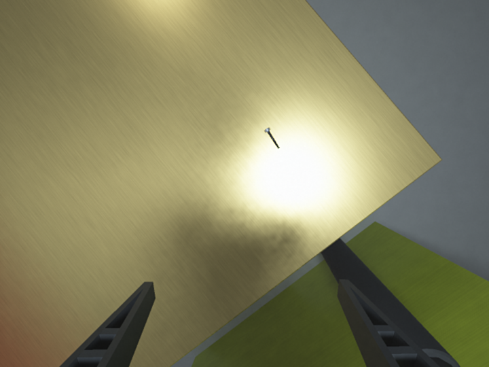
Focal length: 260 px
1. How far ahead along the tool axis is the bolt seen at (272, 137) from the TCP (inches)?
11.1 inches
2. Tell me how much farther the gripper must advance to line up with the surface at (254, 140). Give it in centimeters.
29.0 centimeters
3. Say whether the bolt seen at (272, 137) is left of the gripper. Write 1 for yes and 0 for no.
0
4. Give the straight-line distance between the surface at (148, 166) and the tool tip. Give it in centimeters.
33.3 centimeters
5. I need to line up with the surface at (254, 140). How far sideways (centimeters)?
right: 1.4 centimeters
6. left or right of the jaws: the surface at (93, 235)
left
